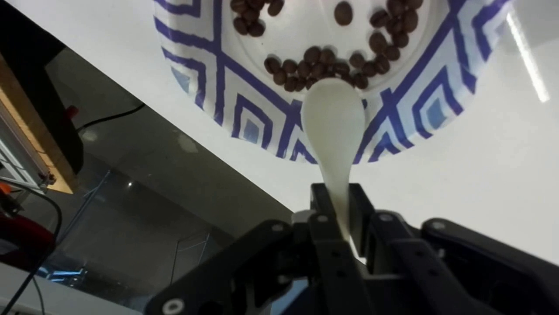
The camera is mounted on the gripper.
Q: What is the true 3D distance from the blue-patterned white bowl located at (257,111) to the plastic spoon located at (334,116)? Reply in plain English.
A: Straight line: 5.1 centimetres.
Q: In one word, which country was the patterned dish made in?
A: Unknown
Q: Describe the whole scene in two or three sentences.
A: A dark gripper at the bottom holds a white spoon pointing toward a dish with a blue geometric pattern, which has small brown round pieces inside. The dish sits on a white surface. Off to the left, past the surface's edge, are a grey floor, a black cable and some other equipment.
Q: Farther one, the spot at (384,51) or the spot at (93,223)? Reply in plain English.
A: I'd go with the spot at (93,223).
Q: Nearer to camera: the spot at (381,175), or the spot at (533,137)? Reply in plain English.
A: The spot at (533,137), I think.
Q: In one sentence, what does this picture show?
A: A black gripper holds a white spoon over a blue-and-white patterned dish with small brown round pieces in it.
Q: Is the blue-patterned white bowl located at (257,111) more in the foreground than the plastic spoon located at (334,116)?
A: no
